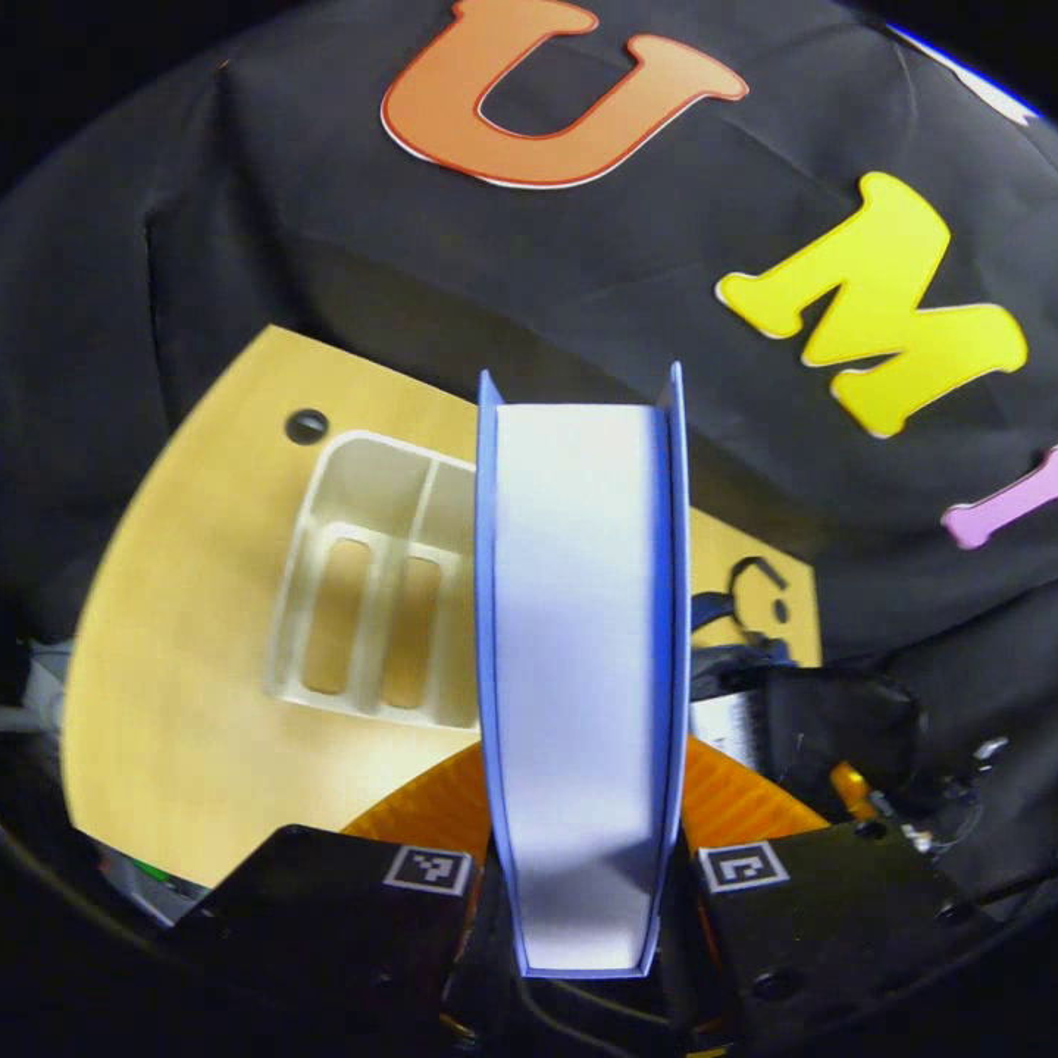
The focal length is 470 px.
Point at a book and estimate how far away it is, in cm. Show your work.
Location: (582, 661)
Edges: (478, 674), (688, 671)
Span in the image = sqrt((688 - 478)^2 + (674 - 671)^2) = 210 px
Actual span ≈ 4.3 cm
Depth = focal length * actual span / span in the image = 470 * 4.3 / 210 = 9.6 cm
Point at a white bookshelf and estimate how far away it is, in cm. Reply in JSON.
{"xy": [376, 589], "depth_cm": 45.1}
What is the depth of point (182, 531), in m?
0.350
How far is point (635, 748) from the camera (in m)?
0.090
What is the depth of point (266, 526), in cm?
41.0
